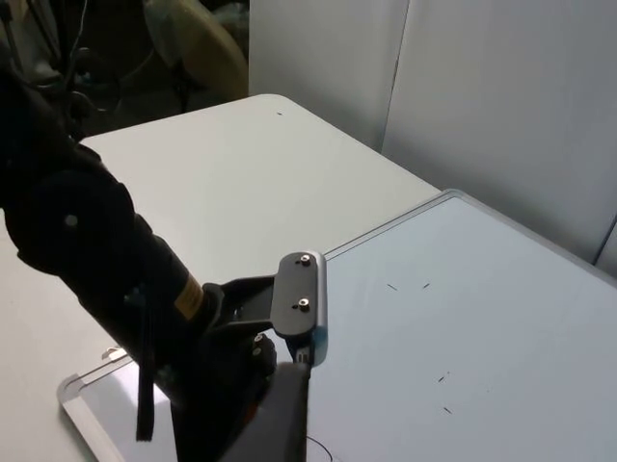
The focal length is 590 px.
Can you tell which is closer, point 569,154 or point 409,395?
point 409,395

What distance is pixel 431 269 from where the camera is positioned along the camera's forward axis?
2.358ft

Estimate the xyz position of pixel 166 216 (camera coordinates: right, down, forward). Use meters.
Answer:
(-0.184, -0.041, 0.766)

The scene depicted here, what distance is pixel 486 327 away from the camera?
645mm

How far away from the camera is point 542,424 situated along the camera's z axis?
0.551 metres

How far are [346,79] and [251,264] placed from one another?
18.80 inches

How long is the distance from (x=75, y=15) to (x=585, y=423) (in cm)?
277.3

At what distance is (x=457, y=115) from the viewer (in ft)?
2.874

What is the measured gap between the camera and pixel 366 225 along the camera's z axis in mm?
794

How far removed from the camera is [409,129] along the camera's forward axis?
3.164 ft

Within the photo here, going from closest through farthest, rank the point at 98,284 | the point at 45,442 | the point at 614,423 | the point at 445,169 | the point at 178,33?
the point at 98,284 → the point at 45,442 → the point at 614,423 → the point at 445,169 → the point at 178,33

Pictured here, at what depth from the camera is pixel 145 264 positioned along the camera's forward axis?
0.293 metres

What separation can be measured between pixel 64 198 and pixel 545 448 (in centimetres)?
46.4

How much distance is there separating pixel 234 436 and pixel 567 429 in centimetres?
36.2

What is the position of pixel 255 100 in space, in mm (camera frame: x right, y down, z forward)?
(-94, -269, 1073)

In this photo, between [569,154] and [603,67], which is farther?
[569,154]

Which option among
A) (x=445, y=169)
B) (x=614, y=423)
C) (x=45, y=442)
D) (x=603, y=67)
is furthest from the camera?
(x=445, y=169)

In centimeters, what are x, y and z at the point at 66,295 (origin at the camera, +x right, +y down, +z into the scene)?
(-25.9, 5.1, 63.6)

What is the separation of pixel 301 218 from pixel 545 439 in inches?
15.71

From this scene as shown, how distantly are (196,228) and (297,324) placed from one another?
45.2 centimetres

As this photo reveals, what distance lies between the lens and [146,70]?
9.027 feet

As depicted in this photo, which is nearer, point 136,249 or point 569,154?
point 136,249

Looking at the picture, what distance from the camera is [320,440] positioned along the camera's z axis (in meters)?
0.516
